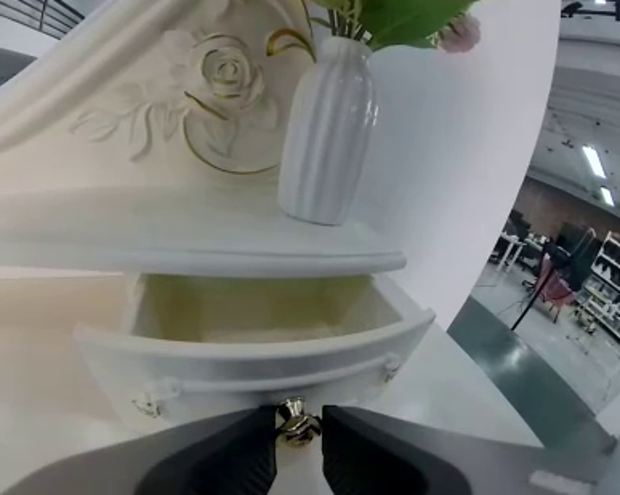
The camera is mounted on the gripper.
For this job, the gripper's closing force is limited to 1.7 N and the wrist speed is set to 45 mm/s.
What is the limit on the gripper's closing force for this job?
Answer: The gripper's closing force is limited to 1.7 N.
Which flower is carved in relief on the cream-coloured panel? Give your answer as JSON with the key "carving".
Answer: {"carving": "rose"}
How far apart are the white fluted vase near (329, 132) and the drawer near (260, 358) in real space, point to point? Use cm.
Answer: 13.6 cm
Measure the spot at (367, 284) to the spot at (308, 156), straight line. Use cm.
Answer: 9.3 cm
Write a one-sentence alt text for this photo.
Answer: A black gripper holds the gold knob of an open, empty drawer in ornate white furniture, with a white vase standing above it.
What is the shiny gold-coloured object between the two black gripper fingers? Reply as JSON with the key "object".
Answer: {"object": "knob"}
